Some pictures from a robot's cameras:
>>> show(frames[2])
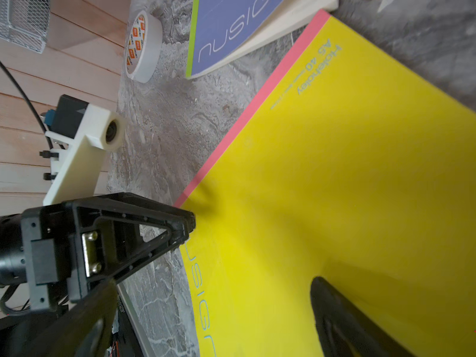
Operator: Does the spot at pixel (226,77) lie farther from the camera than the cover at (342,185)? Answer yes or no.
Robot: yes
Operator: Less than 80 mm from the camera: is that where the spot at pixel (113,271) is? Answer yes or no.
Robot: no
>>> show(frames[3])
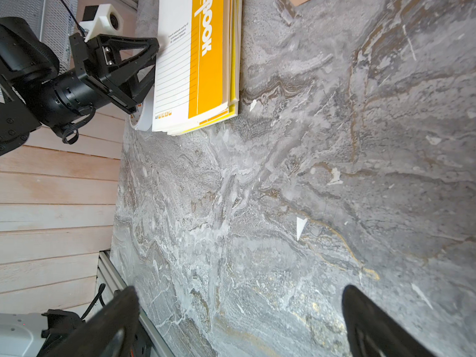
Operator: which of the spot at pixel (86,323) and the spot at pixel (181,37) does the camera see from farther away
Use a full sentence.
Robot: Between the spot at pixel (86,323) and the spot at pixel (181,37), the one lying at greater depth is the spot at pixel (181,37).
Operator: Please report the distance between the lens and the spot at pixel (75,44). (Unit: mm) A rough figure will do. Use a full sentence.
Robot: The camera is separated from the spot at pixel (75,44) by 261 mm.
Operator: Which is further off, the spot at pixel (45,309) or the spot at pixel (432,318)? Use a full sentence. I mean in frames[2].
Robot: Comparing the spot at pixel (45,309) with the spot at pixel (432,318), the object at greater depth is the spot at pixel (45,309).
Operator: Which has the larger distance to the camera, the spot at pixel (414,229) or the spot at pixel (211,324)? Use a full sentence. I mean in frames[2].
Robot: Of the two, the spot at pixel (414,229) and the spot at pixel (211,324), the farther is the spot at pixel (211,324).
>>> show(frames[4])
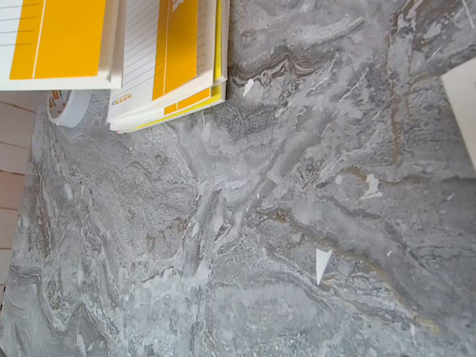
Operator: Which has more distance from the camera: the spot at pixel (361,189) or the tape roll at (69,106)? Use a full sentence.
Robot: Comparing the spot at pixel (361,189) and the tape roll at (69,106), the more distant object is the tape roll at (69,106).
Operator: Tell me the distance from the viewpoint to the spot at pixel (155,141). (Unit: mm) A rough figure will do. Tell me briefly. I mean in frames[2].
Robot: The depth of the spot at pixel (155,141) is 275 mm.
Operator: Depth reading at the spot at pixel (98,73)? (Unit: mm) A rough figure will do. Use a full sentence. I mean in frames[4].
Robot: In camera coordinates, the spot at pixel (98,73) has a depth of 188 mm.
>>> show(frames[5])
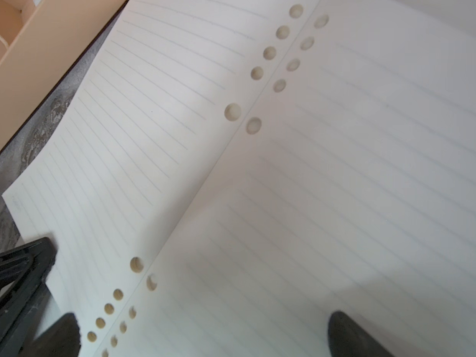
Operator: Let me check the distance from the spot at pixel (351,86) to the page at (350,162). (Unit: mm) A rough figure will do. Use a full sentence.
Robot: The vector from the spot at pixel (351,86) to the page at (350,162) has a length of 30 mm.
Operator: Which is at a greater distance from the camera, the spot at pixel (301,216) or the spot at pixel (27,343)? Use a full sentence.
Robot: In terms of distance to the camera, between the spot at pixel (301,216) and the spot at pixel (27,343) the larger belongs to the spot at pixel (27,343).
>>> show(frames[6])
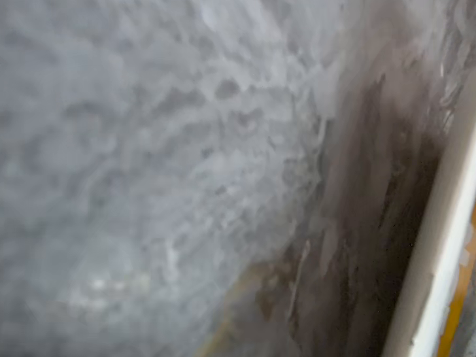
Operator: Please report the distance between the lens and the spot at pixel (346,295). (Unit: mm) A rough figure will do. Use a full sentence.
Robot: The camera depth at the spot at pixel (346,295) is 102 mm.
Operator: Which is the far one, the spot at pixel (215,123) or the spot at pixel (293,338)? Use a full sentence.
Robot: Seen from the camera, of the spot at pixel (215,123) and the spot at pixel (293,338) the further one is the spot at pixel (293,338).
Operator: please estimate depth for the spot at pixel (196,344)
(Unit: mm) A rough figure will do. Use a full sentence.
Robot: Along the camera's viewing axis, the spot at pixel (196,344) is 70 mm out.
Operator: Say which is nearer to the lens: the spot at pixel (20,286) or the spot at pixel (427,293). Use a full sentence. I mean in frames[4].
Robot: Comparing the spot at pixel (20,286) and the spot at pixel (427,293), the smaller distance from the camera belongs to the spot at pixel (427,293).
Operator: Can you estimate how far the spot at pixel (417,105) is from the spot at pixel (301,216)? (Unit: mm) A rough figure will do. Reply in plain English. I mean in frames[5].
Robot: Straight-line distance, the spot at pixel (301,216) to the spot at pixel (417,105): 59 mm.
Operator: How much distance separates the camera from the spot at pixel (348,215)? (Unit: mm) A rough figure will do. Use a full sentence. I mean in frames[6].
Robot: The z-distance from the camera to the spot at pixel (348,215) is 95 mm.
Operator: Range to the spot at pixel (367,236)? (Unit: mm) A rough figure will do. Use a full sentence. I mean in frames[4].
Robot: From the lens, the spot at pixel (367,236) is about 195 mm away.
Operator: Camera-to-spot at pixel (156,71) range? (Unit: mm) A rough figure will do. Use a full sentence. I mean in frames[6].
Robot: The distance between the lens and the spot at pixel (156,71) is 58 mm.
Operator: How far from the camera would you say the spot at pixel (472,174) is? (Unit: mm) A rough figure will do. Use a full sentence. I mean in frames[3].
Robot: The spot at pixel (472,174) lies at roughly 113 mm from the camera.
